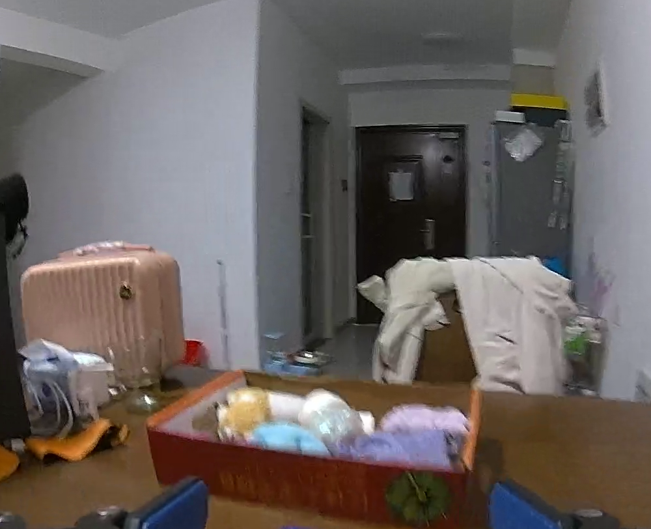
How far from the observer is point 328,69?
4.385 m

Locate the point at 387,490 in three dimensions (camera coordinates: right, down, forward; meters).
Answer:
(0.053, 0.193, 0.382)

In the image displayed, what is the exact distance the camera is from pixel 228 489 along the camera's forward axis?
0.438m

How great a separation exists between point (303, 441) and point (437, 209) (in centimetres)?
464.9

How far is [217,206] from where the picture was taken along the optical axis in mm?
3140

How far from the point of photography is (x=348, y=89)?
16.464ft

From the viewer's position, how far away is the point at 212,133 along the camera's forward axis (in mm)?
3122

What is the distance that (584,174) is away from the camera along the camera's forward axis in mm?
2506

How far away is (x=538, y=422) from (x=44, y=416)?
30.32 inches

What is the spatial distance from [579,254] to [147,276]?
260.0cm

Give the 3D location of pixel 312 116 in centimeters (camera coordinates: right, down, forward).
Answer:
(-12.1, -131.8, 416.9)

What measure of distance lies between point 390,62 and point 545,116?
2.007 meters

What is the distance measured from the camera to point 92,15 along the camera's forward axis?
9.655 feet

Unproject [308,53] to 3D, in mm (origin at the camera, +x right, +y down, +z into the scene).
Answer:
(-159, -1844, 3913)

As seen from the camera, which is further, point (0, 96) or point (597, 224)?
point (0, 96)

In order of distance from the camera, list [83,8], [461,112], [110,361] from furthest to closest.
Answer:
[461,112], [83,8], [110,361]

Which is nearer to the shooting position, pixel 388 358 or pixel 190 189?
pixel 388 358

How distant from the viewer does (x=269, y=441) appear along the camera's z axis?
0.460 m

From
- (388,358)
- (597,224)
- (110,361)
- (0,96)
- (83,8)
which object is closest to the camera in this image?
(110,361)

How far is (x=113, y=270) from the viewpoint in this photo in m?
0.783

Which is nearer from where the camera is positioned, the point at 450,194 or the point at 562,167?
the point at 562,167

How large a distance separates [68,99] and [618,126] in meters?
3.893

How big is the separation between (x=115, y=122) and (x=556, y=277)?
3303 millimetres
